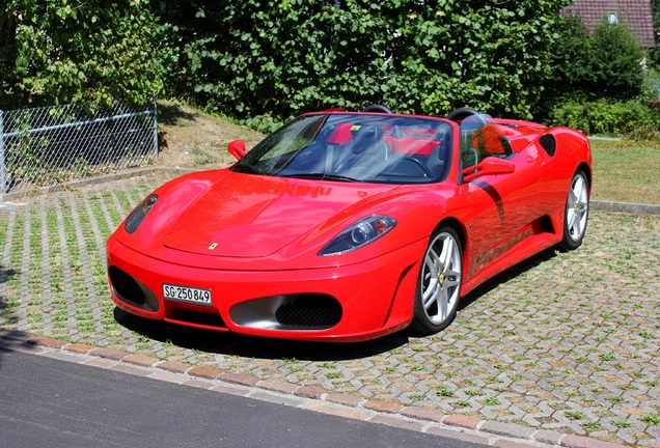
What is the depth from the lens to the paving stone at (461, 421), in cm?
530.1
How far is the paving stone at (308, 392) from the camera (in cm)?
571.9
